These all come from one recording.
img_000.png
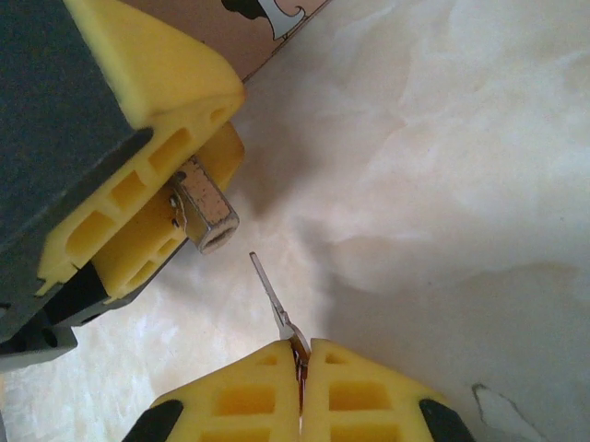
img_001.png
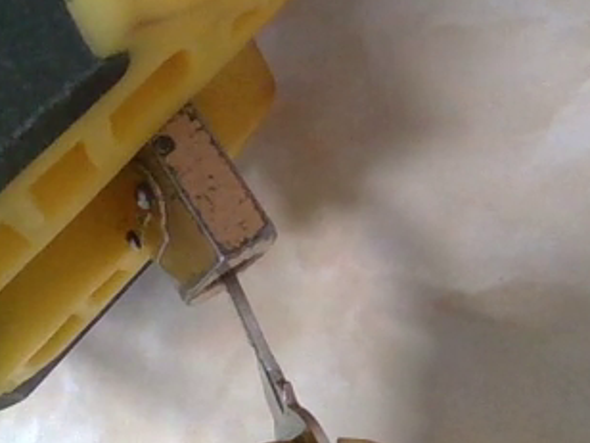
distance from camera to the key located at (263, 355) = 105 mm
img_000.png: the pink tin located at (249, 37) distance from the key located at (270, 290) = 85 mm
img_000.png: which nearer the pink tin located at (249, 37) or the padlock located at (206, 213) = the padlock
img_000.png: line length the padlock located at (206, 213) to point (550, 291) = 72 mm
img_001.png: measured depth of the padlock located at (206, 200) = 87 mm
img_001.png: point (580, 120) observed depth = 93 mm
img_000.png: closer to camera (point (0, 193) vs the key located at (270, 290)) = point (0, 193)
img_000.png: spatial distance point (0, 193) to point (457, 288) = 86 mm
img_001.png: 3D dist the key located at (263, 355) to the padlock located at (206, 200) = 29 mm
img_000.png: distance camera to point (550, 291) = 66 mm
